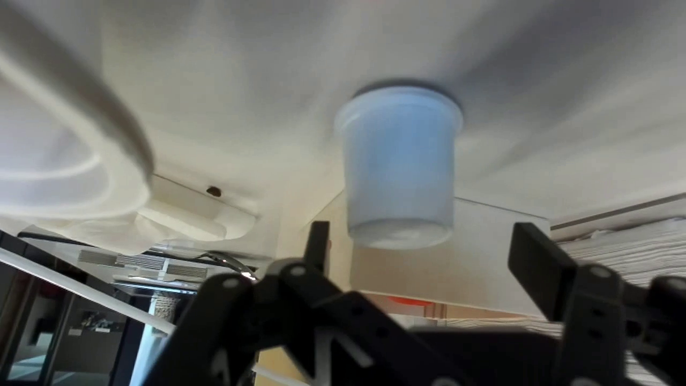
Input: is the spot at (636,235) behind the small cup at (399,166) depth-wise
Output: yes
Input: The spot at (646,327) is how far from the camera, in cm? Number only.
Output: 11.1
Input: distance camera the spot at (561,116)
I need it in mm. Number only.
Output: 149
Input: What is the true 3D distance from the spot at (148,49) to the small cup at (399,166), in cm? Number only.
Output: 9.3
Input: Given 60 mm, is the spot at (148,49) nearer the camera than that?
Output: no
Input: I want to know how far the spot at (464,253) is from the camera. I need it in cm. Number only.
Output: 23.3
